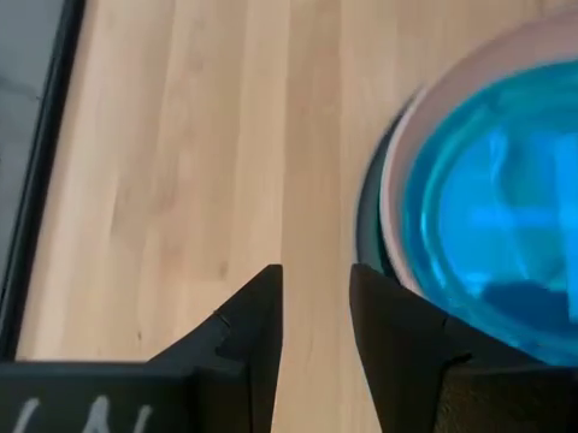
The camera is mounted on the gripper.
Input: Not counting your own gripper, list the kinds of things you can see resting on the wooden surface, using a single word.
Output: Dishes
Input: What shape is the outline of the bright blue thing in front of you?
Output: Round, partly cut off
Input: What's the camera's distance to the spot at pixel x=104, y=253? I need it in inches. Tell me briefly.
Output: About 14.9 inches.
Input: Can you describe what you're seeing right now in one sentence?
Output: I see my two dark gripper fingers above a light wooden surface, with a stack of round blue, pale pink and dark dishes on the right.
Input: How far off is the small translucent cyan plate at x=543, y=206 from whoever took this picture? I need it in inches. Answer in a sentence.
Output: I'd say 8.1 inches.
